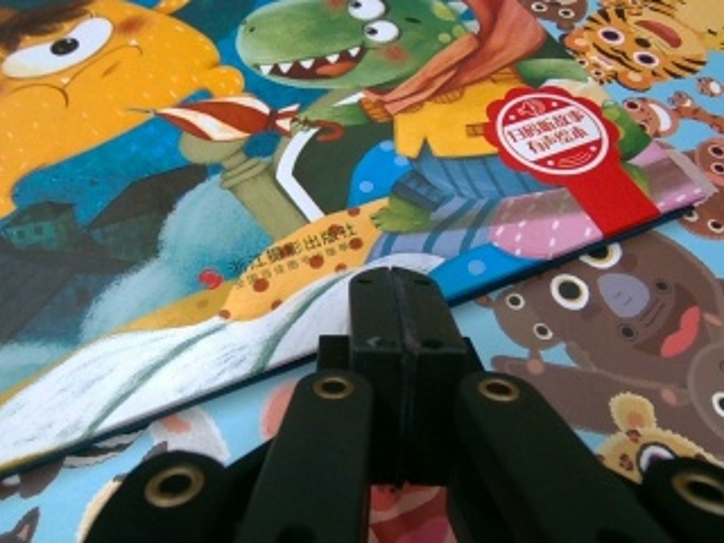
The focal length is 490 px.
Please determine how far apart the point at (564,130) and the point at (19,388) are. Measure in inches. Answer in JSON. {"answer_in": 5.6}
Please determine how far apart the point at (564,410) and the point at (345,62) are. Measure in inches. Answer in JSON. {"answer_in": 4.6}
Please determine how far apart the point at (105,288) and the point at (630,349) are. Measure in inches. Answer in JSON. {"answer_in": 4.6}
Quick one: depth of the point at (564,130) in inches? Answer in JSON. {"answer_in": 5.4}
